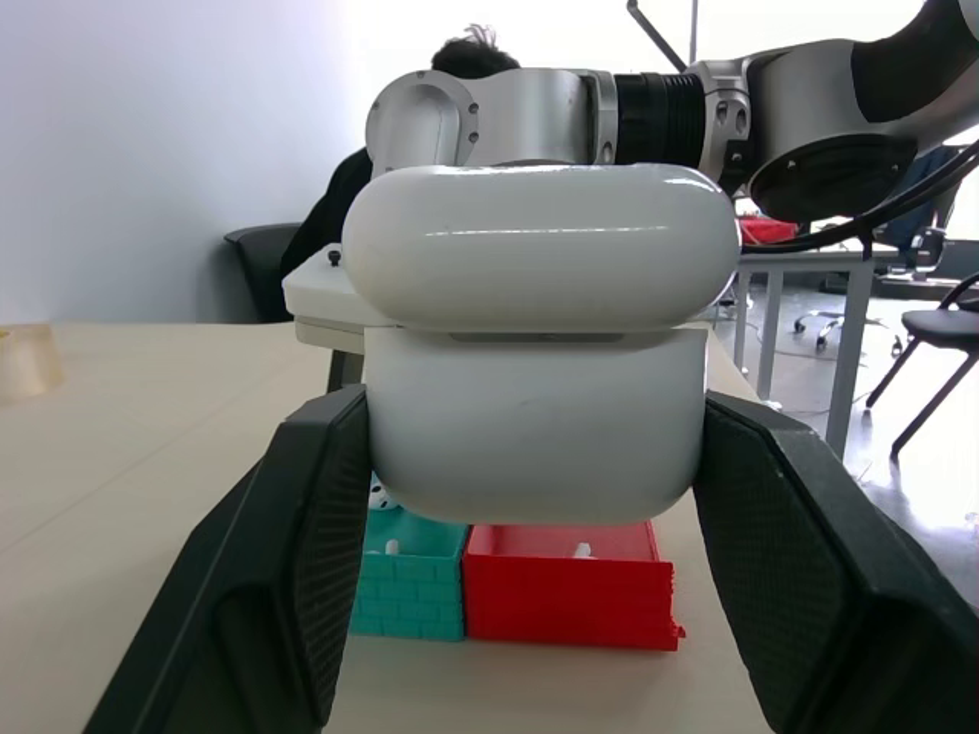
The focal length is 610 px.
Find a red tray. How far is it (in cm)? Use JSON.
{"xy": [528, 592], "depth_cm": 21.7}
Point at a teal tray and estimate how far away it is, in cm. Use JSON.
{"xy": [409, 592], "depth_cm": 22.6}
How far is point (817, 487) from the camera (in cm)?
6.6
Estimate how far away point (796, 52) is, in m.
0.27
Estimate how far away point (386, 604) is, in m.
0.23
